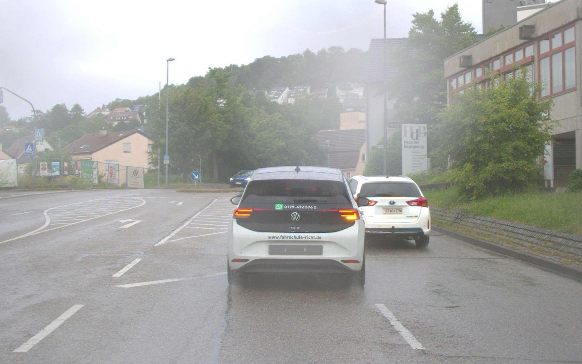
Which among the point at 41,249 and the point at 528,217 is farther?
the point at 528,217

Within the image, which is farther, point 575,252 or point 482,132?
point 482,132

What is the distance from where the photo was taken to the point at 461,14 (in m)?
57.0

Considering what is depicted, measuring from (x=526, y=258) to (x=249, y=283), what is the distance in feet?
23.6

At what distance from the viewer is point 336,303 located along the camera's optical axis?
12.1 meters

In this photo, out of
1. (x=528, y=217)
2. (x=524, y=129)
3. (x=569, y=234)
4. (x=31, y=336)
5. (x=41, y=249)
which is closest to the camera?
(x=31, y=336)

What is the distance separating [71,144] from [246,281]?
5864 cm

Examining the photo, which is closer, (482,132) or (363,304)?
(363,304)

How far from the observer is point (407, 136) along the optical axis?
58072mm

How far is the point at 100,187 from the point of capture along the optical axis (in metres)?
68.4

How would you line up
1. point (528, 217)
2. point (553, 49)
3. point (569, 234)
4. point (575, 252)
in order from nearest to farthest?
point (575, 252) < point (569, 234) < point (528, 217) < point (553, 49)

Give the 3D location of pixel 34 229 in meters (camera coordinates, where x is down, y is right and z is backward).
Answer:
(1.26, -6.33, -25.82)

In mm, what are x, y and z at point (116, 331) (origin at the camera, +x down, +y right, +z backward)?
(1435, -1628, -9795)

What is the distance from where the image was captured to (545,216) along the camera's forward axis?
2062 cm

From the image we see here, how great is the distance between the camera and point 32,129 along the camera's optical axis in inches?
2689

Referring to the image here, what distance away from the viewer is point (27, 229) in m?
25.8

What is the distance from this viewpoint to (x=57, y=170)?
6910 centimetres

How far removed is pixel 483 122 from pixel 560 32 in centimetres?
1428

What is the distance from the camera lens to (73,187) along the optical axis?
67.2 metres

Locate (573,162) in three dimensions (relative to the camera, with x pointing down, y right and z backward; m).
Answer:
(-0.65, 11.34, -41.40)

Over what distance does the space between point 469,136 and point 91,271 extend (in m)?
15.9

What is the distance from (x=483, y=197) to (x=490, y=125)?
2.00m

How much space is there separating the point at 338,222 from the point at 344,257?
424 mm
